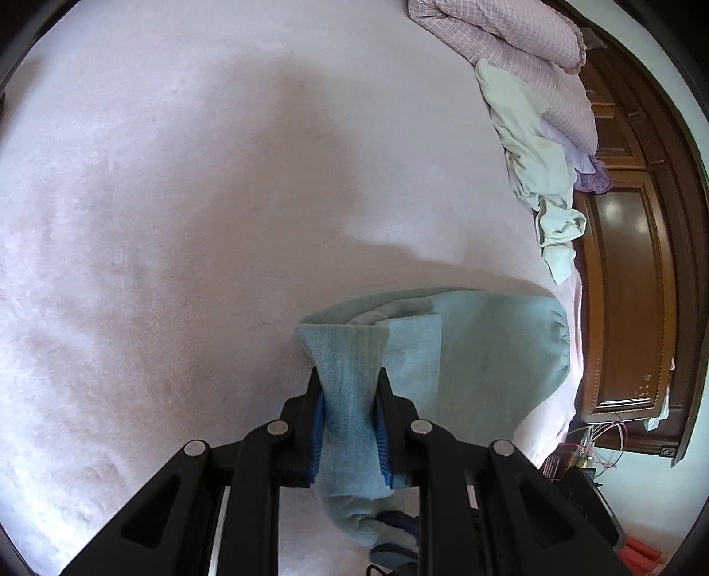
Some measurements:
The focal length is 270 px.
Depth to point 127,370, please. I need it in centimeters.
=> 10.9 cm
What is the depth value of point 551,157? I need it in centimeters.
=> 31.8 cm
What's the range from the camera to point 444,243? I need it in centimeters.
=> 23.1 cm
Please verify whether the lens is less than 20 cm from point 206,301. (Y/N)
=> Y
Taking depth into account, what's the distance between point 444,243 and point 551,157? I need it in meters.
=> 0.339 m
